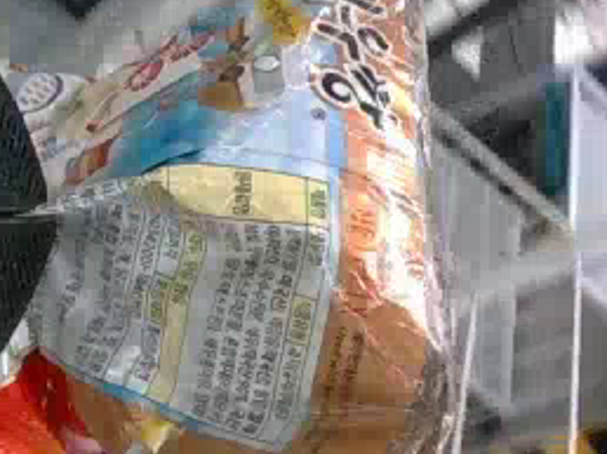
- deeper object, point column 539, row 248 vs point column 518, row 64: point column 518, row 64
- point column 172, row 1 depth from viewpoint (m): 0.4
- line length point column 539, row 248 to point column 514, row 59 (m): 2.3
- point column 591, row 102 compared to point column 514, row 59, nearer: point column 591, row 102
